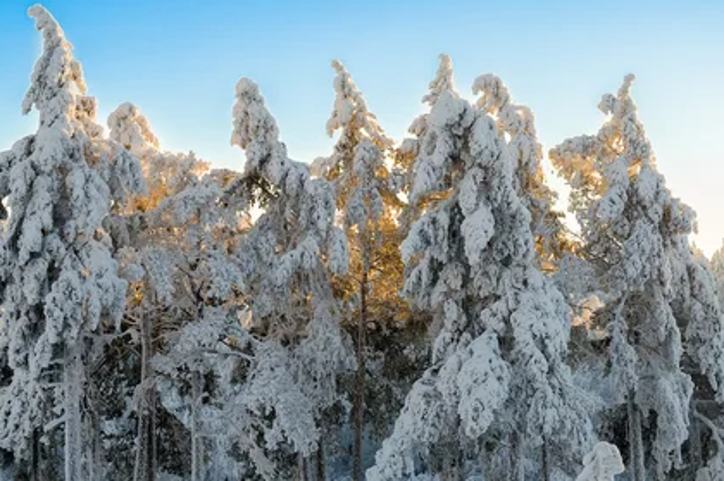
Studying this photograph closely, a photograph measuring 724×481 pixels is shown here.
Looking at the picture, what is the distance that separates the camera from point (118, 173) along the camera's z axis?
60.3 feet

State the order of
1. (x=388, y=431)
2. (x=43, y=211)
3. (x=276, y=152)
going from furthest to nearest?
(x=388, y=431) > (x=276, y=152) > (x=43, y=211)

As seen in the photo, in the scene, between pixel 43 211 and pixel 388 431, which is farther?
pixel 388 431

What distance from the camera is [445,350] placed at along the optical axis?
63.6 feet

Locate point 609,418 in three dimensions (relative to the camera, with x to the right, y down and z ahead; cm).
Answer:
(680, 488, 2358)

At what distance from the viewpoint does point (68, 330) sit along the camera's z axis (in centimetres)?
1735

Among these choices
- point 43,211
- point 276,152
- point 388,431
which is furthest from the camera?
point 388,431

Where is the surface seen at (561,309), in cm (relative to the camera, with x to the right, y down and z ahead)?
(446, 155, 1926)

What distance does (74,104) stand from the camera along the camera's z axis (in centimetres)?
1868

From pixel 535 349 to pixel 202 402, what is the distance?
8.57 m

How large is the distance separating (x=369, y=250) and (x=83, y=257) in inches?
297

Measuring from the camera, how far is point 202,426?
20.1 metres

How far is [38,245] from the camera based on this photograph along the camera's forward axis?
1730 cm

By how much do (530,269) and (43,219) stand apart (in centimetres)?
1035

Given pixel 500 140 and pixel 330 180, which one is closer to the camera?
pixel 500 140

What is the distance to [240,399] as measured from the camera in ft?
64.7

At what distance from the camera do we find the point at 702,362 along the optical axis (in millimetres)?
22681

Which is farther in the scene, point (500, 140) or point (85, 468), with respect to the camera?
point (85, 468)

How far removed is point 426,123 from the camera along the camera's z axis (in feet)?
69.9

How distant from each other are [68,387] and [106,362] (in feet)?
19.8

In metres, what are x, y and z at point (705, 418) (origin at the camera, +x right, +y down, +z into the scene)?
(9.13, 4.71, 22.79)

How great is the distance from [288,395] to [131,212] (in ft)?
19.7

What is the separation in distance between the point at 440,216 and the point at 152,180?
758 centimetres
